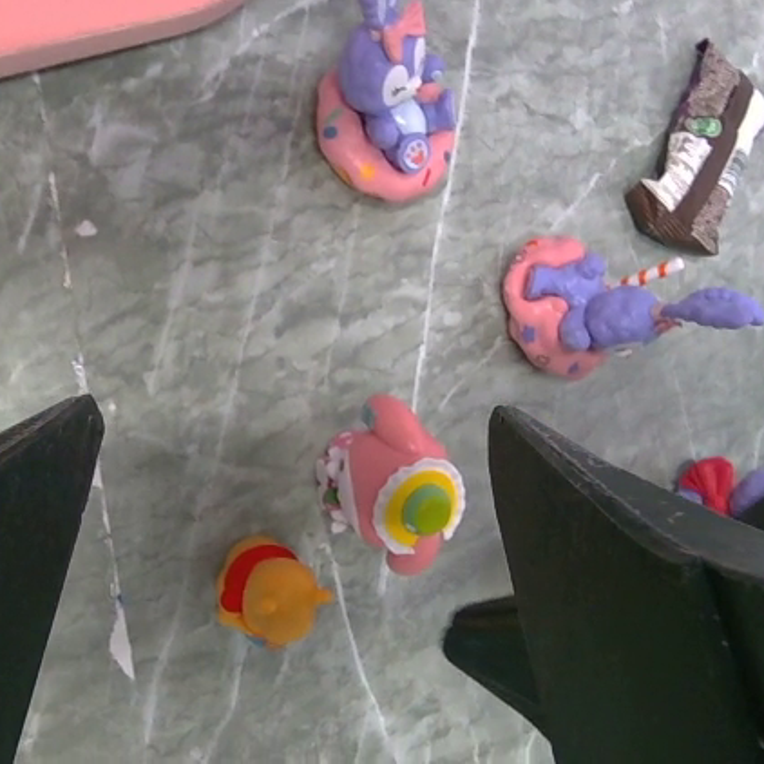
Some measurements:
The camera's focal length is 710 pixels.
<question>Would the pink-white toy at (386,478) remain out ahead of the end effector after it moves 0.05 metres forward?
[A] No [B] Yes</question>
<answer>A</answer>
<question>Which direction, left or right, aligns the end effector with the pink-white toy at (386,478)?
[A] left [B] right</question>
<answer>B</answer>
